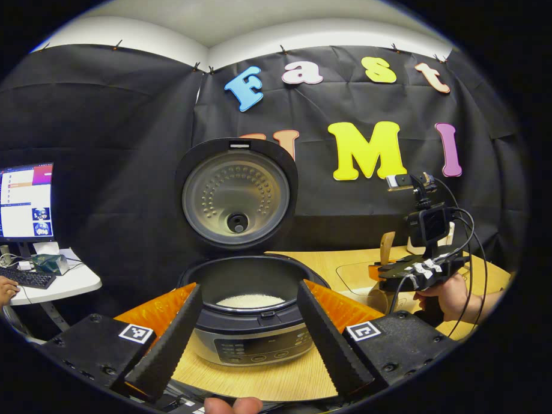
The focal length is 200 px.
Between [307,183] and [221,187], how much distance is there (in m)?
0.542

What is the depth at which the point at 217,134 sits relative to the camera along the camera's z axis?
0.913 metres

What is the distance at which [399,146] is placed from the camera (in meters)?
0.643

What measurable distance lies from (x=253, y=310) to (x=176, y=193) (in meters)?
0.223

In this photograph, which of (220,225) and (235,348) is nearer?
(235,348)

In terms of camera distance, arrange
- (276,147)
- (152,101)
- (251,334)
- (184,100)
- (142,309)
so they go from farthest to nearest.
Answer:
(184,100), (152,101), (276,147), (251,334), (142,309)

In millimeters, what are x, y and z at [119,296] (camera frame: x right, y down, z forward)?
(-733, 504, 587)

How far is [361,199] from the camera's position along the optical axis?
0.730 meters

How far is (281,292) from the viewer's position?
0.347 meters

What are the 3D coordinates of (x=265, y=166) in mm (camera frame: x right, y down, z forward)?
(-16, -76, 305)

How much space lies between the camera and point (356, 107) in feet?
2.259

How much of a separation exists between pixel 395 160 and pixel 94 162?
1.275 meters

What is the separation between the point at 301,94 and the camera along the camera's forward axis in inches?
30.40

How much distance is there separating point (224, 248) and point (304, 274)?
15.7 centimetres

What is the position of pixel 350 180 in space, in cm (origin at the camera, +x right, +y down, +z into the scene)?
(30.9, -12.1, 73.9)

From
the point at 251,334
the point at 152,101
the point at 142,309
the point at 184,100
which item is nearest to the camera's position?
the point at 142,309

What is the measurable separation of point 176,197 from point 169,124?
827 millimetres

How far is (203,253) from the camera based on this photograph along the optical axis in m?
0.339

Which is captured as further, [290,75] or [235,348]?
[290,75]

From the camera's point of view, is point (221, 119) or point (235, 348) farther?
point (221, 119)

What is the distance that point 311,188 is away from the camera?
791 mm

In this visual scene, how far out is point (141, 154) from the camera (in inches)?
27.82

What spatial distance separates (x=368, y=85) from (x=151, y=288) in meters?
1.557
